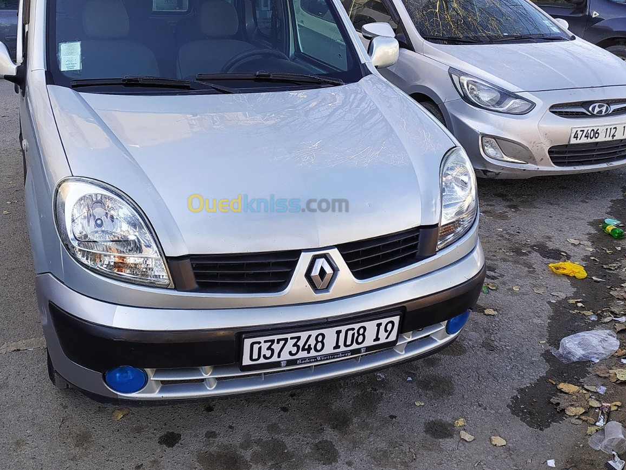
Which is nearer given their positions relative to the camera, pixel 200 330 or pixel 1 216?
pixel 200 330

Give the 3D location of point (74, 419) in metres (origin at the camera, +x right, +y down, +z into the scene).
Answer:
(-0.97, 0.75, 2.64)

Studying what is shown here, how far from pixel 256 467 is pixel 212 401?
301 mm

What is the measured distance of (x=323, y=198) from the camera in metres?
2.24

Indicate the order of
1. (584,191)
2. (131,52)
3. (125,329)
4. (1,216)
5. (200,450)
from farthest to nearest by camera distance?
(584,191) → (1,216) → (131,52) → (200,450) → (125,329)

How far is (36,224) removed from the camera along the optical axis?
92.2 inches

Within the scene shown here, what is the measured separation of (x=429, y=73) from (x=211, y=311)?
3700mm

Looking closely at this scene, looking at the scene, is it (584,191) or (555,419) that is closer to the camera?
(555,419)

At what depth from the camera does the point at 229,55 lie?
3.15 meters

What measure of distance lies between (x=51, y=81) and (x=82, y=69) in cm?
16

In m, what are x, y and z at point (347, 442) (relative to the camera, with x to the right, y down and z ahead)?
(0.13, 0.81, 2.61)

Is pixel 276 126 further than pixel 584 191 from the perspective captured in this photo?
No

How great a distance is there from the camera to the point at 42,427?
2574 millimetres

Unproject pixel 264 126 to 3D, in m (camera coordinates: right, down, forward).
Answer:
(-0.19, -0.43, 2.58)

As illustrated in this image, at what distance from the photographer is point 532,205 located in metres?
5.19

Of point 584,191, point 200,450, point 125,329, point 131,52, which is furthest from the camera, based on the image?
point 584,191

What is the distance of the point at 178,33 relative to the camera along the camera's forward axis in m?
3.11

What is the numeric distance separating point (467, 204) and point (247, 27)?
5.04 feet

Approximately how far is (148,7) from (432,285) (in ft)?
6.37

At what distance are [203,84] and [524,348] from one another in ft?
6.57

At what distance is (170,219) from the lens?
2.10m

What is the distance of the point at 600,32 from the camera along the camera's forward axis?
825cm

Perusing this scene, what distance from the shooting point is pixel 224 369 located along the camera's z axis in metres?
2.22
